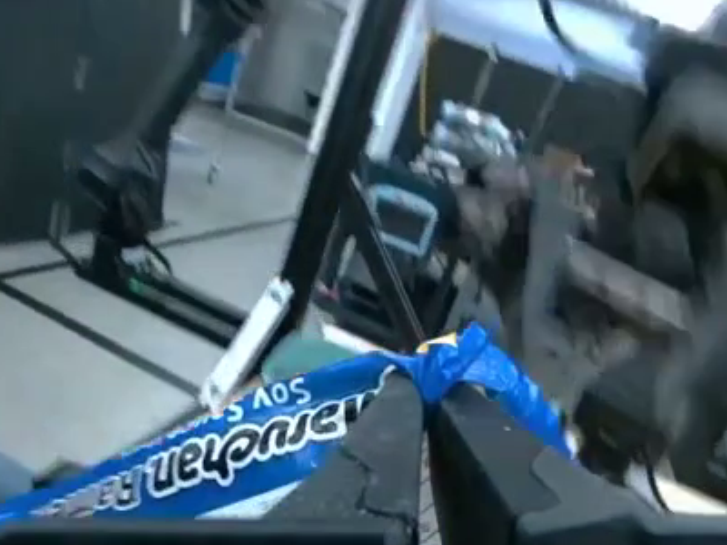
- please estimate depth for the point at (257, 238)
No need to be exact. Write numbers in words.
- three hundred ninety-one centimetres
- The point at (20, 168) or the point at (698, 53): which one is nearer the camera?
- the point at (698, 53)
- Estimate depth: the point at (564, 500). No need to be exact. Write numbers in words.
- six centimetres
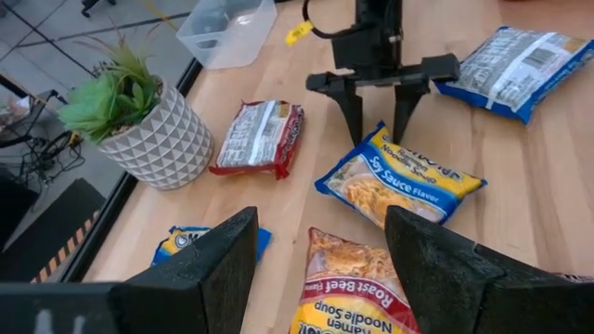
- please estimate depth for the point at (197, 237)
No need to be exact. Write numbers in words.
- thirty-eight centimetres
- The point at (452, 204) or the point at (24, 89): which one is nearer the camera?
- the point at (452, 204)
- Estimate depth: the point at (162, 106). No need to be exact. Write numbers in words.
- thirty-seven centimetres
